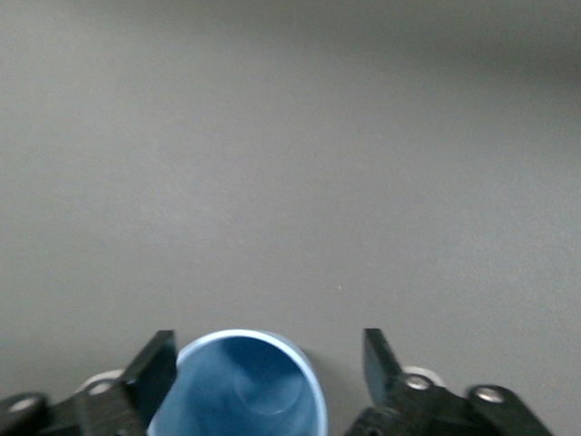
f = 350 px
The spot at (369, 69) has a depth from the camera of 12 inches.
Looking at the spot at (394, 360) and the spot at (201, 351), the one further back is the spot at (201, 351).
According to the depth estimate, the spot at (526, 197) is 11 inches from the camera.
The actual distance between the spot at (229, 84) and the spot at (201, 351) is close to 9 inches.
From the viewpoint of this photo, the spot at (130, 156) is 12 inches away.
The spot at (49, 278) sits 11 inches from the camera.
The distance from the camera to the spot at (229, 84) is 13 inches.
